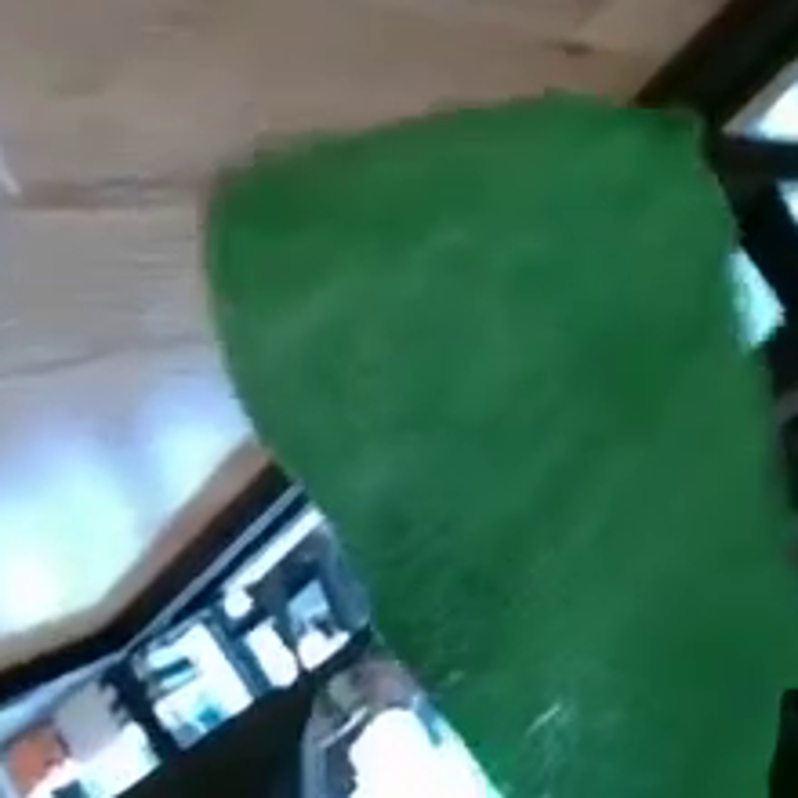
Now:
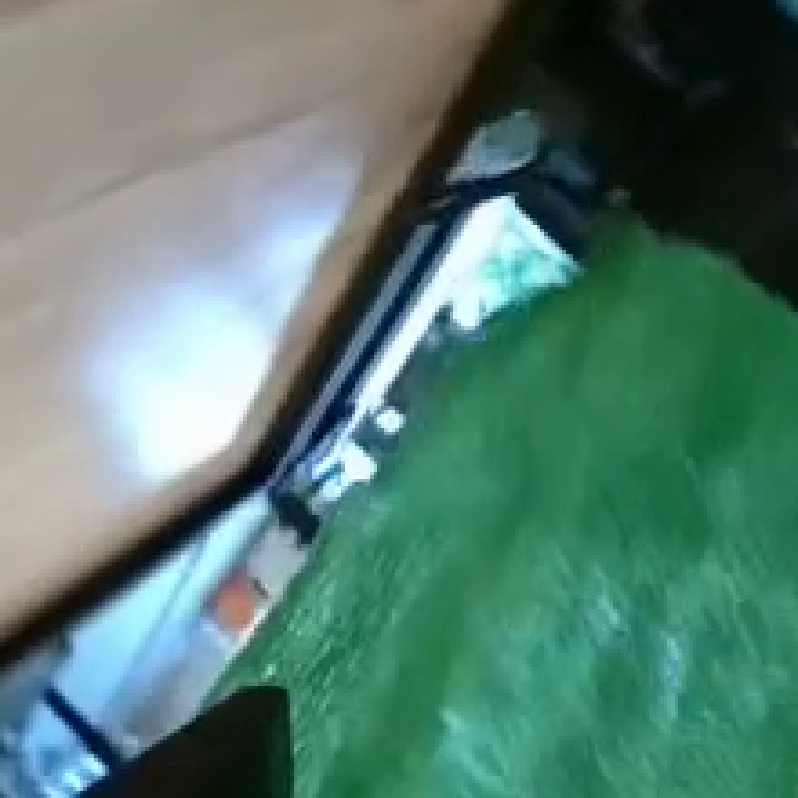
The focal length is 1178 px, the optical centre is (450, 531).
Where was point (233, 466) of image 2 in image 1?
[91, 626]
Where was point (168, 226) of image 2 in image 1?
[98, 406]
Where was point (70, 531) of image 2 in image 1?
out of view
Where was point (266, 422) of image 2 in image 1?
[134, 593]
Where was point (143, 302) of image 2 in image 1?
[52, 466]
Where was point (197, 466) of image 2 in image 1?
[49, 622]
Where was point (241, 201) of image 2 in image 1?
[168, 397]
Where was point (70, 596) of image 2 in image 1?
out of view
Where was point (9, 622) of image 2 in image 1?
out of view
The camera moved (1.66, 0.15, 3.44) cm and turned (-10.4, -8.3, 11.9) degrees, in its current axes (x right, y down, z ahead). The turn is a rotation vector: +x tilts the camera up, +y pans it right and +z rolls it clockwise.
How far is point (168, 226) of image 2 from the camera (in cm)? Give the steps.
In image 1: (98, 406)
Lens distortion: small
Without the rotation = (98, 406) rotated by (10.4, 8.3, -11.9) degrees = (229, 251)
Parallax in x = 229 - 168 = 61 px
Pixels from centre = 229 - 450 = -221 px
Depth = (focal length · move right - pixels from centre · move ahead) / parallax = (1178 · 1.66 - (-221) · 3.44) / 61 = (1955.48 - (-760.24)) / 61 = 2715.72 / 61 = 44.5 cm
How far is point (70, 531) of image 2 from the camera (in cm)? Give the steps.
In image 1: out of view, so can't triangulate
Depth by eye ≈ 63.5 cm
